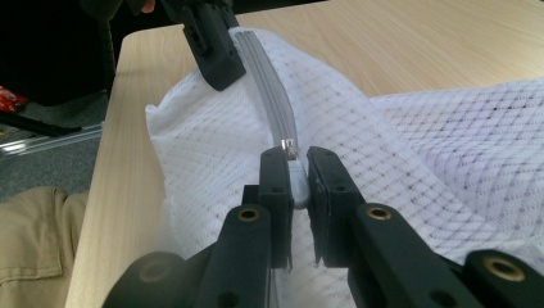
Query: How far off is pixel column 34, row 122 from whoever took this picture in cm?
Result: 118.8 centimetres
Query: Point to the small metal slider, then give the depth in cm.
Result: column 290, row 148, 10.7 centimetres
